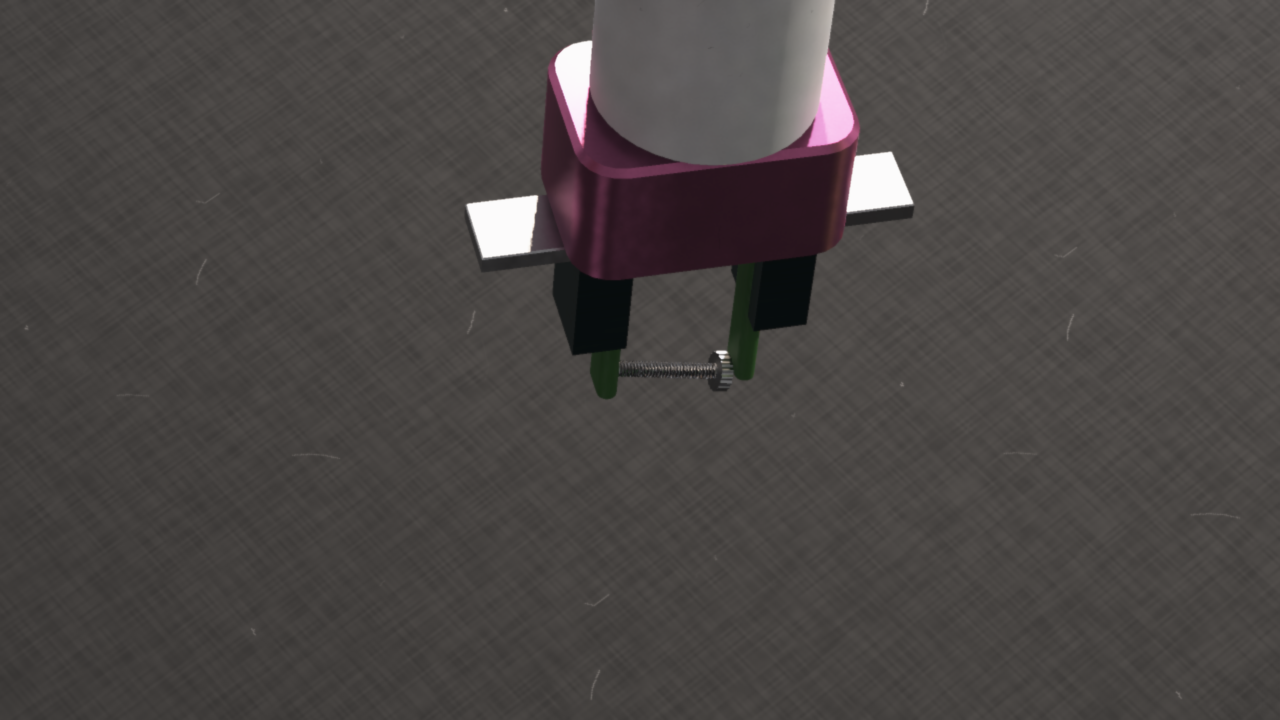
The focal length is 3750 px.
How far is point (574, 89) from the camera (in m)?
1.03
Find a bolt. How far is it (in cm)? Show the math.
Position in the image: (712, 370)
Edges: (623, 360), (732, 372)
Size in the image = sqrt((732 - 623)**2 + (372 - 360)**2) = 110 px
True size ~ 3.3 cm
Depth = focal length * true size / size in the image = 3750 * 3.3 / 110 = 112.5 cm
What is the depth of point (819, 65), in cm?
100.3
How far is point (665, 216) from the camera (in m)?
1.02
